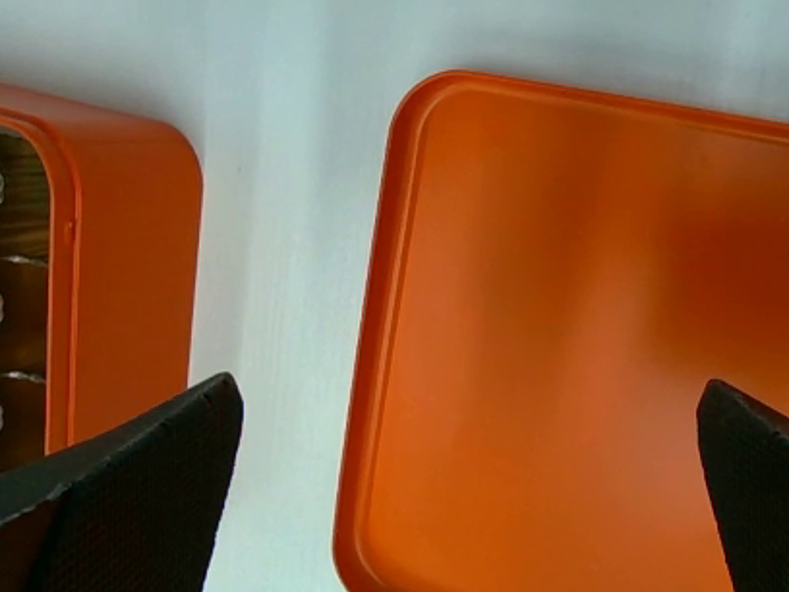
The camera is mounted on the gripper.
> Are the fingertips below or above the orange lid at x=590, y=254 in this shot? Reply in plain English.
The fingertips appear below the orange lid at x=590, y=254 in the shot.
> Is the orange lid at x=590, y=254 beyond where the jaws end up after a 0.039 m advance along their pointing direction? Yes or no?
Yes.
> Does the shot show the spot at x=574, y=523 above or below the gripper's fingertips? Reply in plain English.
The spot at x=574, y=523 appears below the gripper's fingertips in the shot.
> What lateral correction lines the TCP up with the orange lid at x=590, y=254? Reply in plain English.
Seen from the wrist camera, the orange lid at x=590, y=254 is offset from the fingertips by 34 mm to the right.
